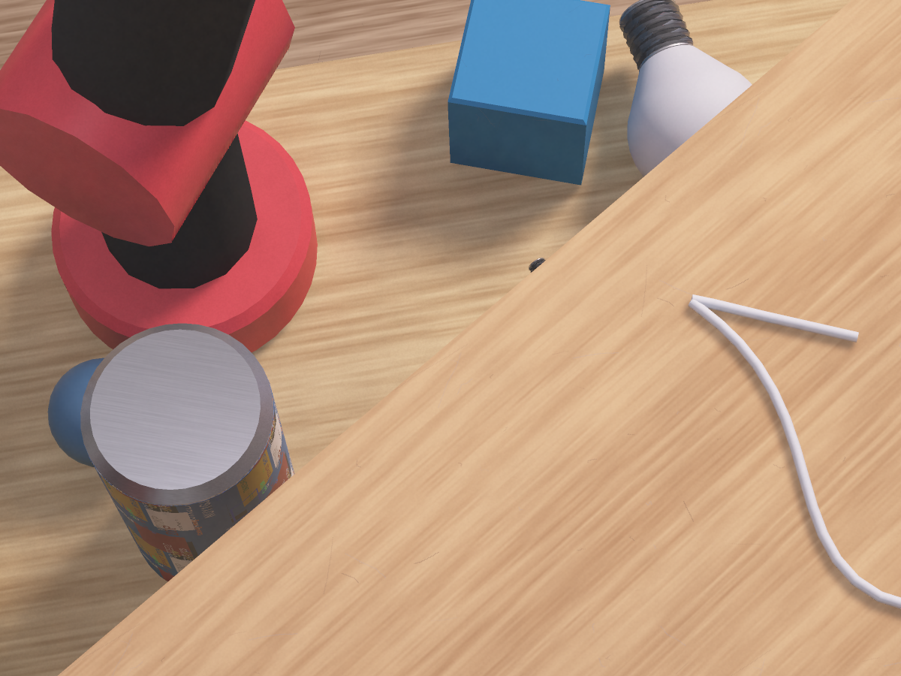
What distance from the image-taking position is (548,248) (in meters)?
0.870

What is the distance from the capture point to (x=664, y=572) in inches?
24.14

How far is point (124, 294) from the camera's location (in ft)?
2.714

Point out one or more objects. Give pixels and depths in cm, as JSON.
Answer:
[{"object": "can", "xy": [183, 439], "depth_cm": 71.1}]

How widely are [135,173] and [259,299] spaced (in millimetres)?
143

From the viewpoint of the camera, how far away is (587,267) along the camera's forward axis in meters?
0.650

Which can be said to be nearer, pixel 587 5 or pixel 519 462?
pixel 519 462

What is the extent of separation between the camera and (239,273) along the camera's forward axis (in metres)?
0.830

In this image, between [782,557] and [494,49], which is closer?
[782,557]

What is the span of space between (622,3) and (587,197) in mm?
1019

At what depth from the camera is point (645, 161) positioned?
33.27 inches

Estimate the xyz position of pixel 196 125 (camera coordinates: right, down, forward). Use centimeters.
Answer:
(-8.5, -7.1, 70.6)

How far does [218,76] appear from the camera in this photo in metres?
0.679

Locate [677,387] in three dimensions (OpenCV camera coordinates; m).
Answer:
(0.068, 0.015, 0.635)

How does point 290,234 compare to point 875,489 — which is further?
point 290,234

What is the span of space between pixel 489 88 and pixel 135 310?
165 mm

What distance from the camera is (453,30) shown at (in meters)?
1.857

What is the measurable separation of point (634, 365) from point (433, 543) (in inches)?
3.23
